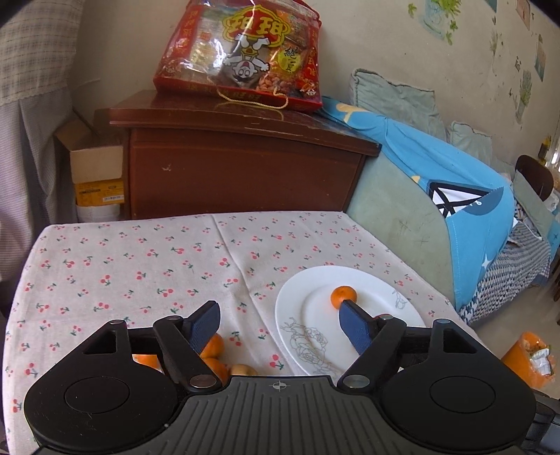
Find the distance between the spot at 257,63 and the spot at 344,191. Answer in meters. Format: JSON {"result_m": 0.344}
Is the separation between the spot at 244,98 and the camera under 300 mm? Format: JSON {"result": false}
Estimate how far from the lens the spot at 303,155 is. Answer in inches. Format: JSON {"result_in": 17.5}
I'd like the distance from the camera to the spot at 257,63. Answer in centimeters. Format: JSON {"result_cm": 47.3}
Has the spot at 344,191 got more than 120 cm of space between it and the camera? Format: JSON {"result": false}
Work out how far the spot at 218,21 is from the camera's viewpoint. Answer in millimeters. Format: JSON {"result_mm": 410}
